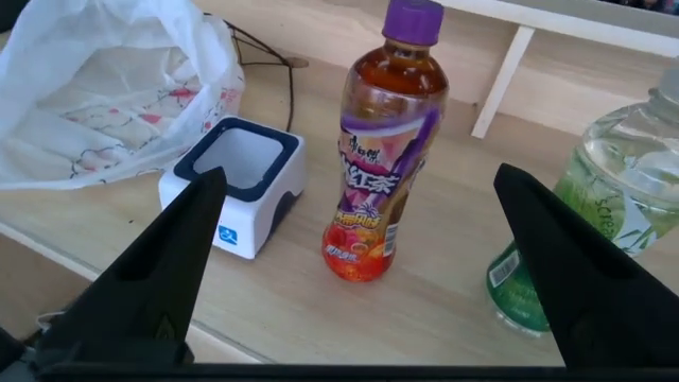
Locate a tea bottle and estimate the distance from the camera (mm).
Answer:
[383, 149], 205 mm

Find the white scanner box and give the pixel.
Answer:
(236, 183)

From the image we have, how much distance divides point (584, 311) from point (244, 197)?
250 mm

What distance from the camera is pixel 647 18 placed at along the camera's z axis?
1.297ft

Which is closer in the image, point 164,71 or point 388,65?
point 388,65

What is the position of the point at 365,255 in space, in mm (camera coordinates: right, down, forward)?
(23, 52, 276)

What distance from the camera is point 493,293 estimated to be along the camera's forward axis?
28.0 centimetres

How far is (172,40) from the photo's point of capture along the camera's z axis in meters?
0.529

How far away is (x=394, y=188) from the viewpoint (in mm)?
228

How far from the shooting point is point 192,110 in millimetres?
424

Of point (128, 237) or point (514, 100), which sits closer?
point (128, 237)

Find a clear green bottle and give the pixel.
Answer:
(594,222)

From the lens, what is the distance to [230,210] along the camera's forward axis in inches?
11.30

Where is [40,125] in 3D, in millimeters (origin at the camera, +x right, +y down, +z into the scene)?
(-350, -76, 410)

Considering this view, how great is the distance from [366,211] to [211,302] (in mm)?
152

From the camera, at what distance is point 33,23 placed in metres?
0.433

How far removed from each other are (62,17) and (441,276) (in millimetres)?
577

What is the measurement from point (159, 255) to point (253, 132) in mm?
278

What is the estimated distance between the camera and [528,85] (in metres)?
0.517

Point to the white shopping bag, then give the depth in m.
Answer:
(101,90), 0.503 m

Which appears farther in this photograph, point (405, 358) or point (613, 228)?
point (405, 358)
